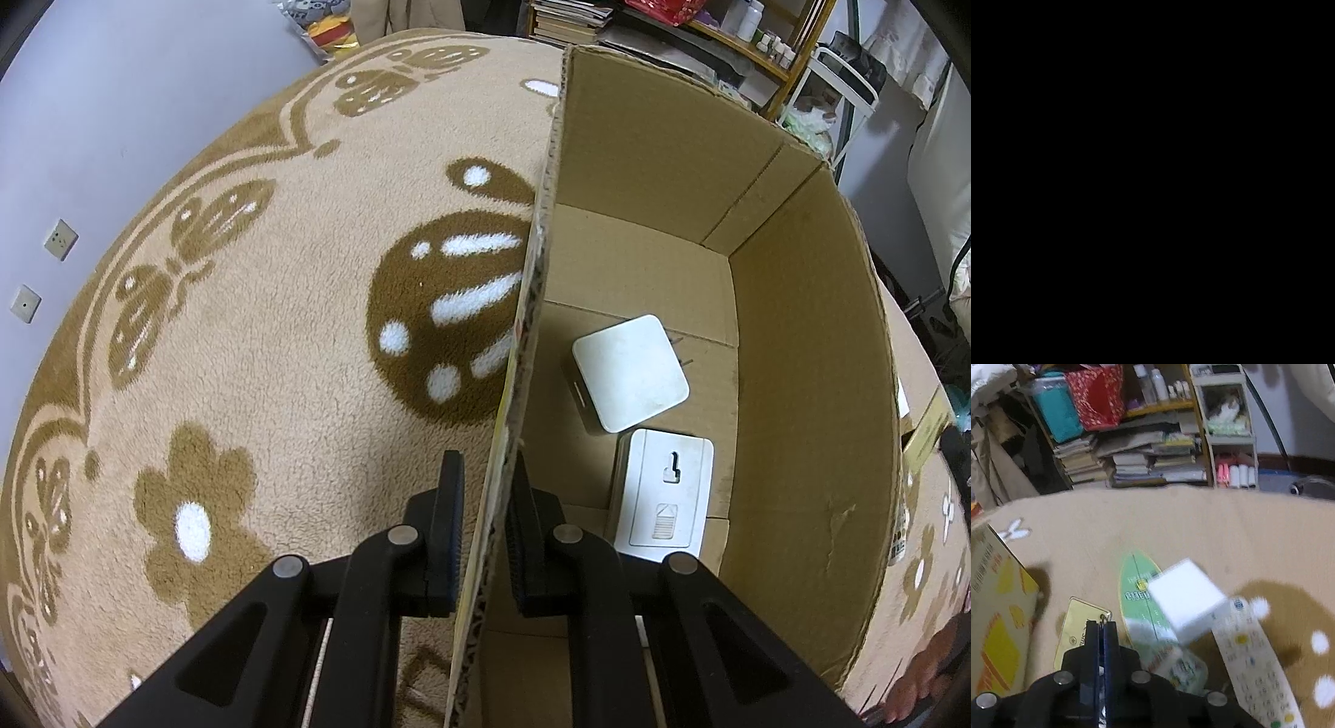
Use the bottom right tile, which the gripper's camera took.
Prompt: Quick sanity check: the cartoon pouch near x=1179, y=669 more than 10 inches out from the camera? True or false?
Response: false

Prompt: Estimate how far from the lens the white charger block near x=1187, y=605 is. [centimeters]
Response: 19.0 centimeters.

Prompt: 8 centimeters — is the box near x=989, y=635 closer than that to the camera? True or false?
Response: false

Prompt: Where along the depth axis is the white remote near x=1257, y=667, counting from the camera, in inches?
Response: Around 6.3 inches.

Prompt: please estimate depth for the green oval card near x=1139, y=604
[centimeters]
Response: The green oval card near x=1139, y=604 sits about 23.9 centimeters away.

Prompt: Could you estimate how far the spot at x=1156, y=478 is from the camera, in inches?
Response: About 41.2 inches.

